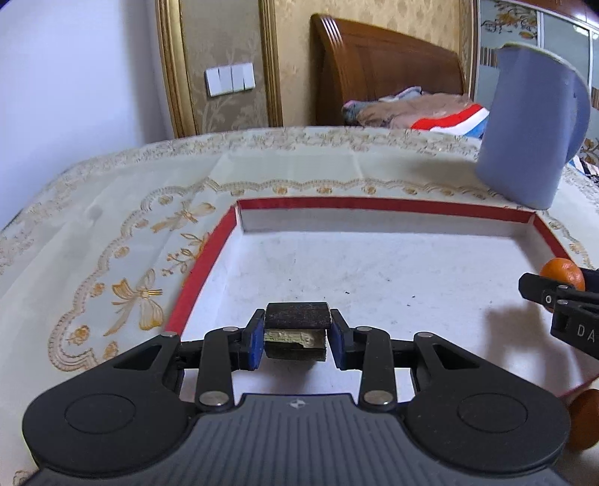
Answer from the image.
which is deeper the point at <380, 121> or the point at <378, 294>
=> The point at <380, 121>.
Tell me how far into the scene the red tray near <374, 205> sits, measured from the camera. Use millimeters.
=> 240 millimeters.
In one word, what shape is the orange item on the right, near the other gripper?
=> Round
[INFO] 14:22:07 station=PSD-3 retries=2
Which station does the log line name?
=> PSD-3
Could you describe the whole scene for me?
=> A black gripper holds a small dark block with a pale middle layer above a white tray with a red rim. The tray sits on a cream tablecloth with gold embroidery, with a blue pitcher-like vessel and a round orange item to the right, where part of another black gripper also shows. Behind the table are a wooden headboard, some bedding and a set of white wall switches.
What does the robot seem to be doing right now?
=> Holding a small layered block over a tray
